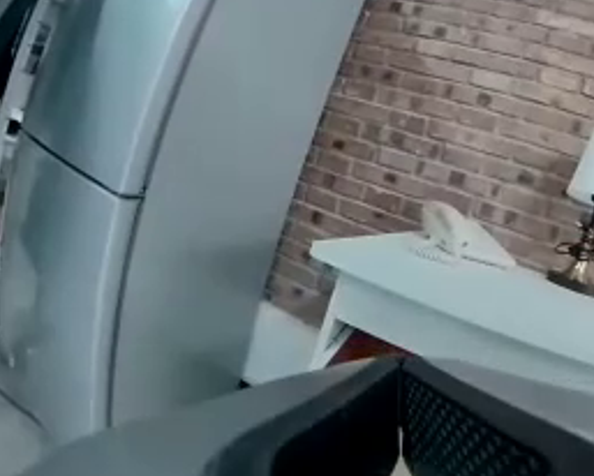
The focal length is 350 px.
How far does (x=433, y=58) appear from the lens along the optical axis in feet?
2.767

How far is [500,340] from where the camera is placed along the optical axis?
32.0cm

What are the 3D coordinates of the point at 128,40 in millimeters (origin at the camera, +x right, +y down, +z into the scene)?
(-304, -322, 537)

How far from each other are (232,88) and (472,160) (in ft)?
2.010

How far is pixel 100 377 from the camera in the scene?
25.04 inches

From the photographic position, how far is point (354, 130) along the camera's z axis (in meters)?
0.970

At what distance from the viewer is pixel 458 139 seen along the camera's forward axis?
0.824 m

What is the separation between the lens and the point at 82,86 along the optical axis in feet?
1.977

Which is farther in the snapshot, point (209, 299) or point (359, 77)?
point (359, 77)

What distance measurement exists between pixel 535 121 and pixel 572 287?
0.442 metres

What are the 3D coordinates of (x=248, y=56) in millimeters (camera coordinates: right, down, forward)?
(-107, -347, 636)

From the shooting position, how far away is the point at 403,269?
39.7cm

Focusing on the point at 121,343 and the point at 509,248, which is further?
the point at 509,248

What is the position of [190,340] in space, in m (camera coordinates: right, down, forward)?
(-0.255, 0.243, 0.842)

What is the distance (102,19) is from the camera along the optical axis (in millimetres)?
585

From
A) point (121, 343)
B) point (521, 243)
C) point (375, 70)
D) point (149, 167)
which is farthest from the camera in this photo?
point (375, 70)

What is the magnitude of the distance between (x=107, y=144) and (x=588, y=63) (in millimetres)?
1105

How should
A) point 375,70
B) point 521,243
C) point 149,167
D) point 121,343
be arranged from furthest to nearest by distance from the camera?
point 375,70 → point 521,243 → point 121,343 → point 149,167

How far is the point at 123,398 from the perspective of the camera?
2.316ft

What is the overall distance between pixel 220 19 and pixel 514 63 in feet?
2.436

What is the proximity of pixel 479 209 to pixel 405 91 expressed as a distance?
396mm

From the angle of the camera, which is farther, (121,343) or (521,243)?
(521,243)

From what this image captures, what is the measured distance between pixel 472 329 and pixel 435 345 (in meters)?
0.050
